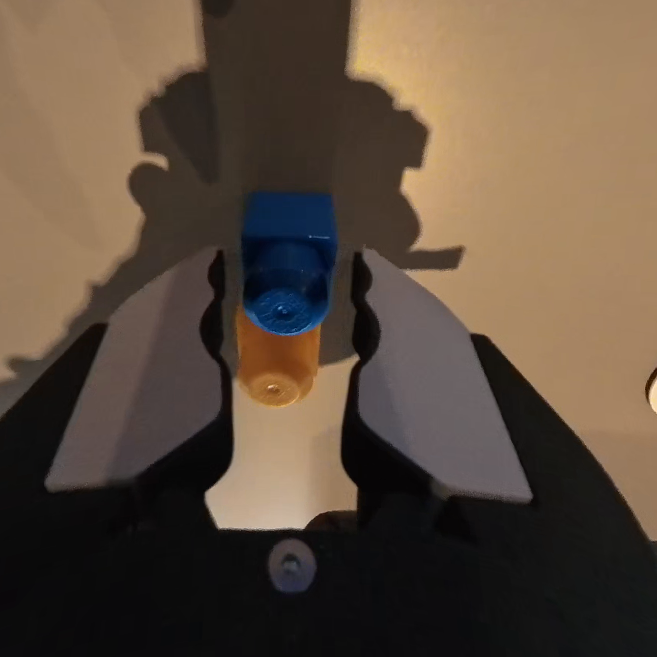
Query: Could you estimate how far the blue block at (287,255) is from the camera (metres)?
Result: about 0.123 metres
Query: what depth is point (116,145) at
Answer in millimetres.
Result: about 141 millimetres
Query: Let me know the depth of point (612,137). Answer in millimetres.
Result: about 149 millimetres
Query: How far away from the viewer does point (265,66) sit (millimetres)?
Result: about 127 millimetres
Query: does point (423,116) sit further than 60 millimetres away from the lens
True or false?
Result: true
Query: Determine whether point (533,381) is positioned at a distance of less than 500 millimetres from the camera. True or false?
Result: true
